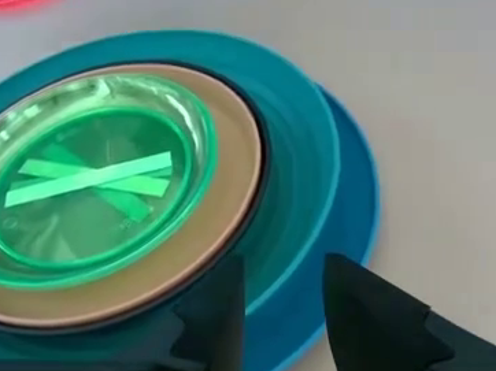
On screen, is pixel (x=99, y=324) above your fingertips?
no

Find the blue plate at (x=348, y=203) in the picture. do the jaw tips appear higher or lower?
lower

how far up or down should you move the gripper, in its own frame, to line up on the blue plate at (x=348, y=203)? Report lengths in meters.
down: 0.031 meters

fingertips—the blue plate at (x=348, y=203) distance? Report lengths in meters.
0.138 meters

